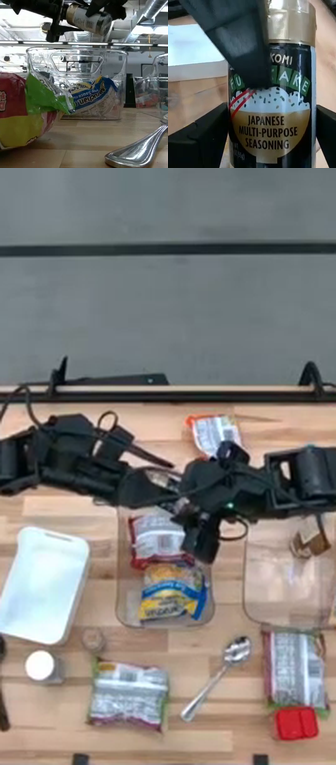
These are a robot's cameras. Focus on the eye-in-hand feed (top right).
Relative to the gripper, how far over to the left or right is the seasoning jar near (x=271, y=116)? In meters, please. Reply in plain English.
My estimate is 0.004 m left.
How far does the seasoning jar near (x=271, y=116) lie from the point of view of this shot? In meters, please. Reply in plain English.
The camera is 0.076 m from the seasoning jar near (x=271, y=116).
